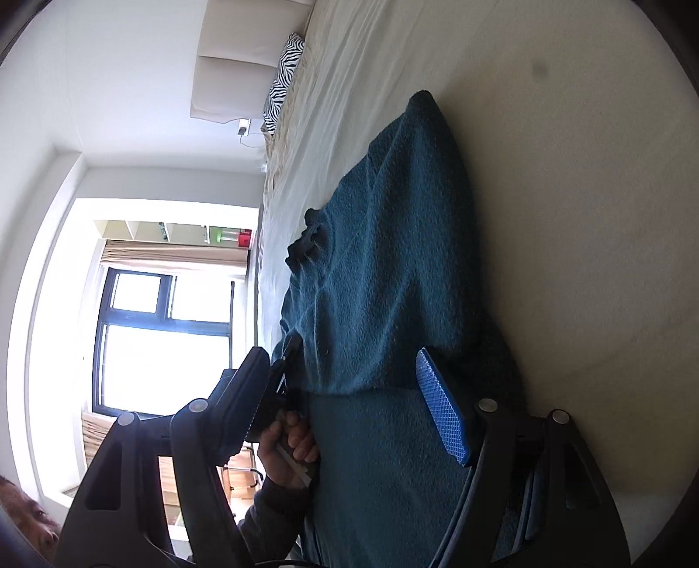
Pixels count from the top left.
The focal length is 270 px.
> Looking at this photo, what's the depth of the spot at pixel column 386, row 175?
Approximately 16.6cm.
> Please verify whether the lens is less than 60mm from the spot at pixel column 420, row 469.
nope
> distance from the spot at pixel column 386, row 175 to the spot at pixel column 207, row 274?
~292.7cm
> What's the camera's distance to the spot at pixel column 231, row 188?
Close to 224.2cm.
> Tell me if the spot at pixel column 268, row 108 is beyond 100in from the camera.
nope
